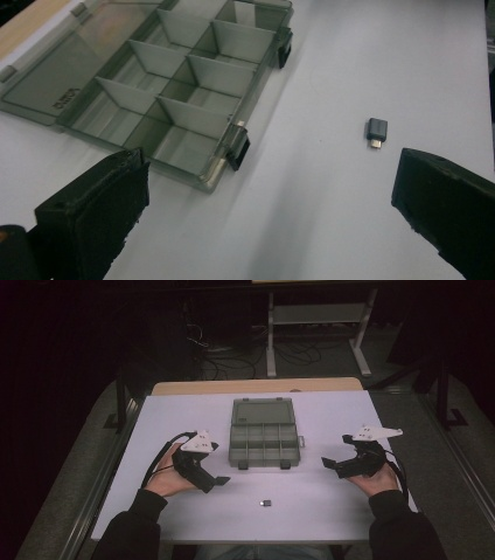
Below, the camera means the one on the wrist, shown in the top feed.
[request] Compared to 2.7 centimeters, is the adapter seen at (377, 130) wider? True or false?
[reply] False.
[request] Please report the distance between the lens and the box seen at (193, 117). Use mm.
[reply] 204 millimeters from the camera.
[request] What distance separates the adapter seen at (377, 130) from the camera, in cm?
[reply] 21.1 centimeters.
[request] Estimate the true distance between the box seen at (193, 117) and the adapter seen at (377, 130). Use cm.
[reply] Estimated: 15.3 centimeters.
